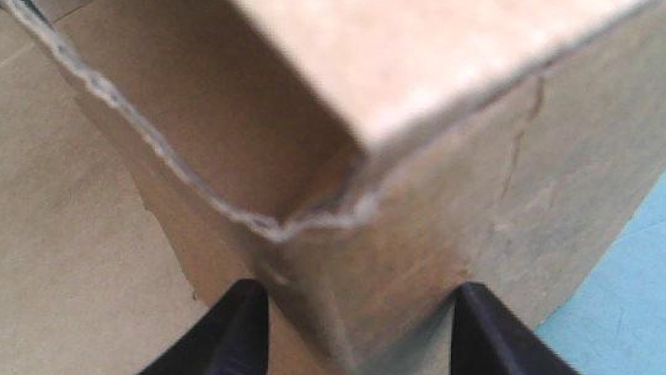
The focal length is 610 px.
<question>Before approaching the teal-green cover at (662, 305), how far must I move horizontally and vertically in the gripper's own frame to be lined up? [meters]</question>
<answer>0.117 meters right, 0.060 meters down</answer>
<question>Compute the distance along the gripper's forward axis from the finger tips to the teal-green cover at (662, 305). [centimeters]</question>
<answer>9.7 centimeters</answer>
